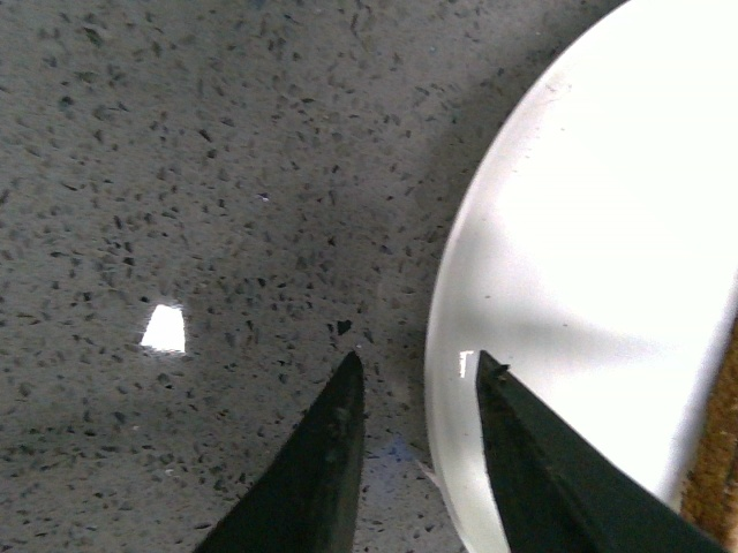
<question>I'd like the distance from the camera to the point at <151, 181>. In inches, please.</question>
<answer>3.8 inches.</answer>
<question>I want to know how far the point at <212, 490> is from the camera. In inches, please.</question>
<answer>4.2 inches.</answer>
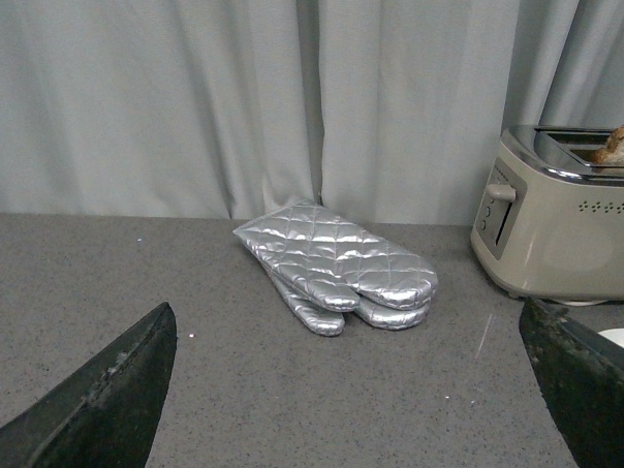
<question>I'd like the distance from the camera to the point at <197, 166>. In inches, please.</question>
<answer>25.1 inches.</answer>
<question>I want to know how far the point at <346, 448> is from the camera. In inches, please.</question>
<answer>14.2 inches.</answer>
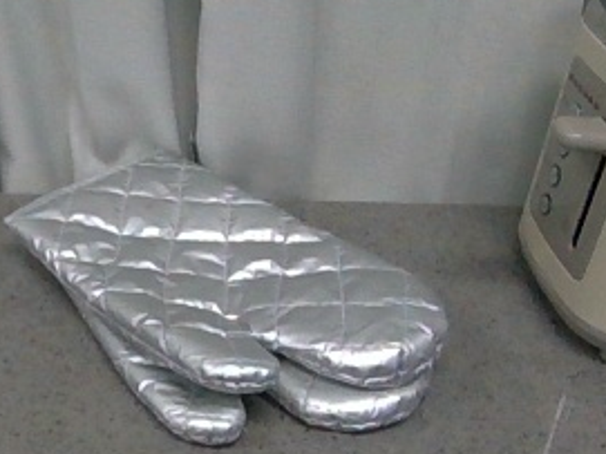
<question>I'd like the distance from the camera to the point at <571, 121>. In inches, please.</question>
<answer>20.8 inches.</answer>
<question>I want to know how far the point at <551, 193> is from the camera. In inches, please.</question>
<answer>23.4 inches.</answer>
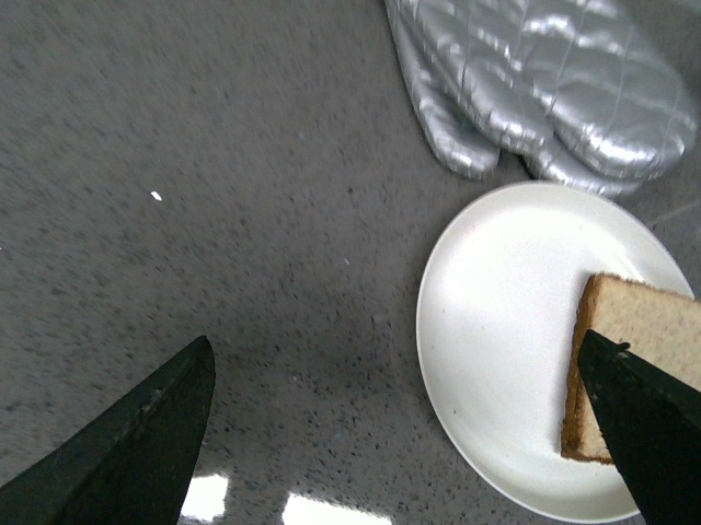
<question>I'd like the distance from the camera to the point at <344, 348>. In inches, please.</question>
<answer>9.1 inches.</answer>
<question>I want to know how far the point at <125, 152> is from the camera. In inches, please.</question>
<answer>9.3 inches.</answer>
